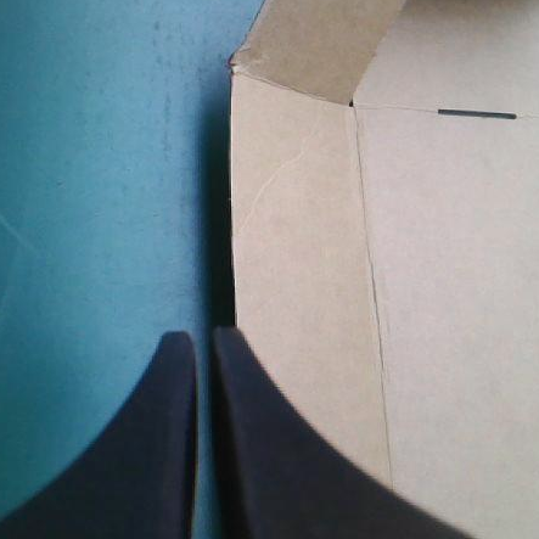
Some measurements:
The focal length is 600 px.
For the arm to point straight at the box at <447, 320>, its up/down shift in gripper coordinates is 11.1 cm down.
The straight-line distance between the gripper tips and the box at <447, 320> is 27.7 cm.
